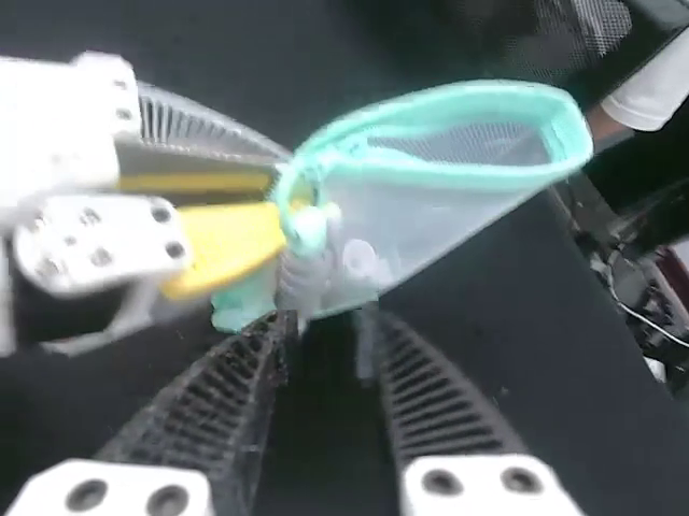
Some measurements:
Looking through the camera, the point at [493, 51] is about 23.7 in away.
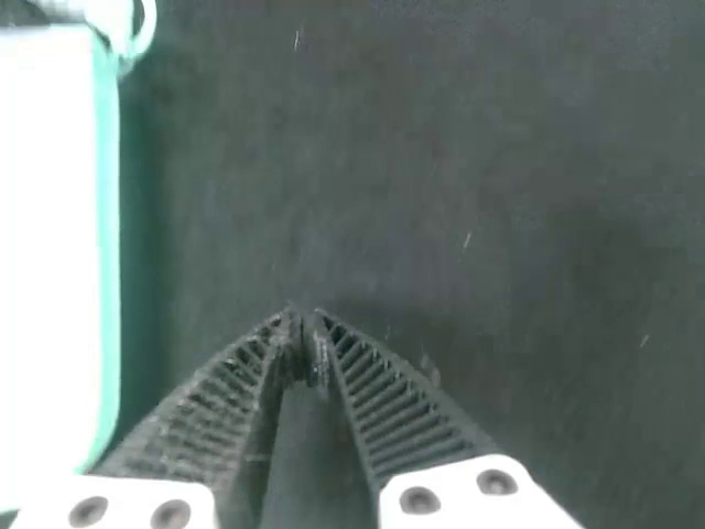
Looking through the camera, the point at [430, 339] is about 6.1 in away.
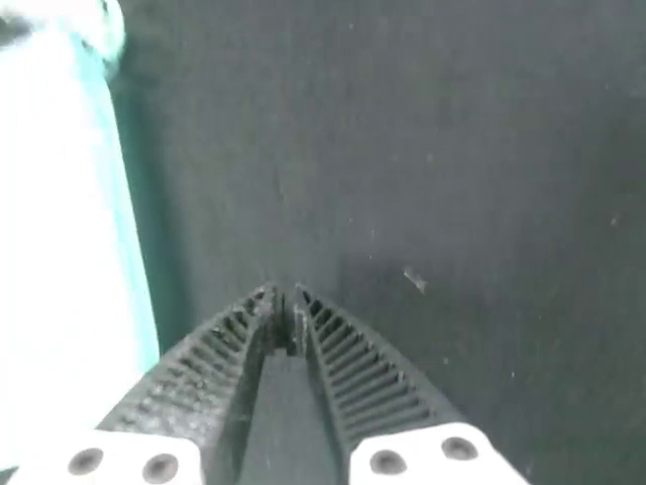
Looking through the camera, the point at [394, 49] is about 6.7 in away.
